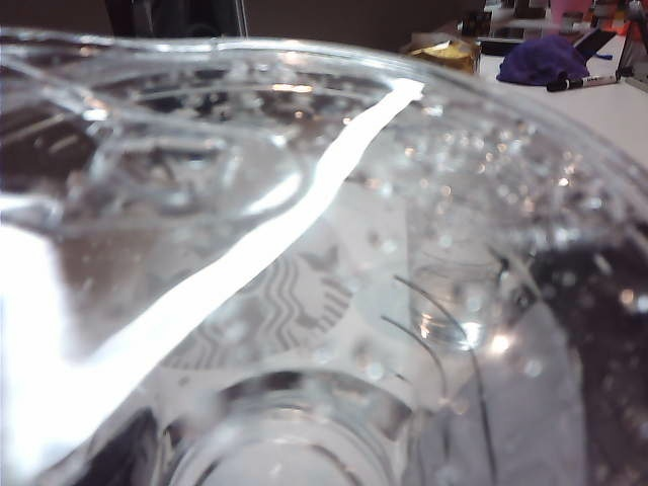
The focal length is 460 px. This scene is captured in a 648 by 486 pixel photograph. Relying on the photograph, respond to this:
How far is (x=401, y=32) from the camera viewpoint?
93.6cm

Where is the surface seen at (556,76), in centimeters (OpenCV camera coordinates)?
(39.7, -29.8, 82.0)

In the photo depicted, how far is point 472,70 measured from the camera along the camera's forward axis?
833 millimetres

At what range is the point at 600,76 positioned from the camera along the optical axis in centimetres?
82.4

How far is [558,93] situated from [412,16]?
0.345m

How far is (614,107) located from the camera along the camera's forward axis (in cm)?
72.6

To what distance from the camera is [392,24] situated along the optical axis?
90.1 centimetres

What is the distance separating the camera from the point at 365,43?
2.760ft

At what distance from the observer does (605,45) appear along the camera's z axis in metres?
1.052

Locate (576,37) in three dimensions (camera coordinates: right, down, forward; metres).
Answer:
(0.583, -0.493, 1.102)

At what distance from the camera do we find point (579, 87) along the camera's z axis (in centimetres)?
81.2

